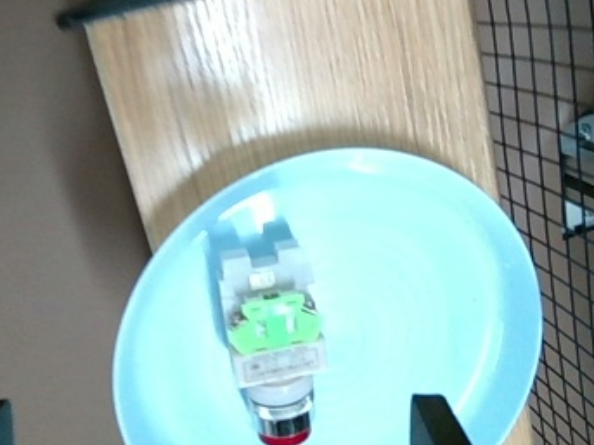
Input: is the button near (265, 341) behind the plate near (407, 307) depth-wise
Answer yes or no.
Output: no
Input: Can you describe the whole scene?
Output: A light blue plate sits on a wooden board, with a grey, green and silver push-button switch with a red end lying on it. Black wire mesh runs along the right side, and a plain brownish-grey surface is on the left.
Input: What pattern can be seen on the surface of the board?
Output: The board has a light brown wood grain pattern.
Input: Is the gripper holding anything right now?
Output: No, the gripper doesn't appear to be holding anything.
